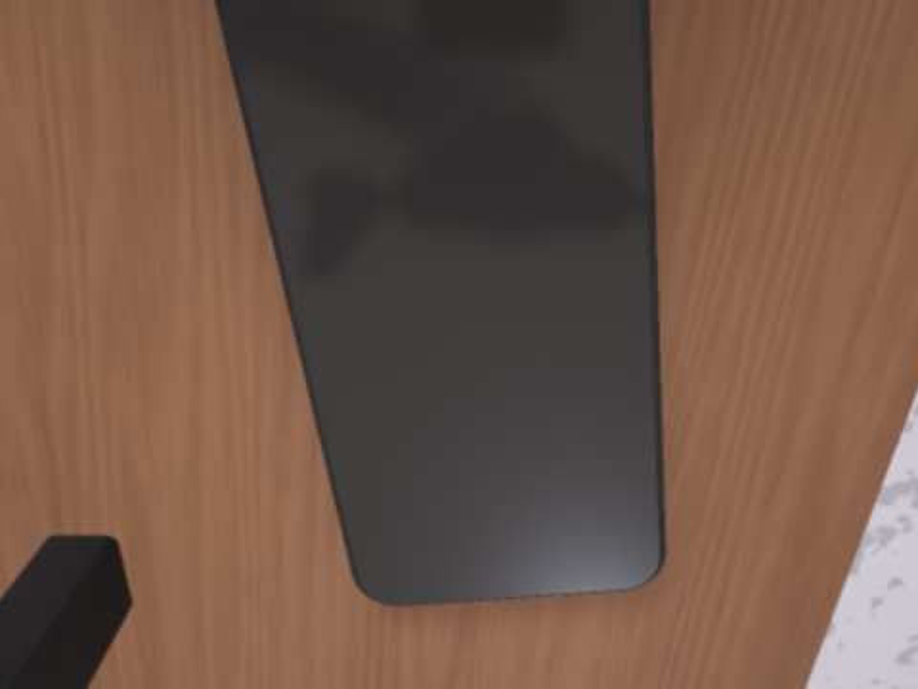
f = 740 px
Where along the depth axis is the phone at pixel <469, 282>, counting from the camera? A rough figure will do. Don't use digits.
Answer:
one hundred fifty-one millimetres
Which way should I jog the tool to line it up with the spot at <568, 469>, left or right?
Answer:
right
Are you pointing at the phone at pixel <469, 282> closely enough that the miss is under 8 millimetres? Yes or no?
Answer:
no
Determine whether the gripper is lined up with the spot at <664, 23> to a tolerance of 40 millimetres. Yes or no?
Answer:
no
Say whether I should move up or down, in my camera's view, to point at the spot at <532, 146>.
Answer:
up
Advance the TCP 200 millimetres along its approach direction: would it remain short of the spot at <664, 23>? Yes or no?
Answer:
no
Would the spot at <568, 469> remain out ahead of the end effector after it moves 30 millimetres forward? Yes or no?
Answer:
yes
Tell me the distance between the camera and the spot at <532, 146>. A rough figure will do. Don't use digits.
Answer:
one hundred forty millimetres
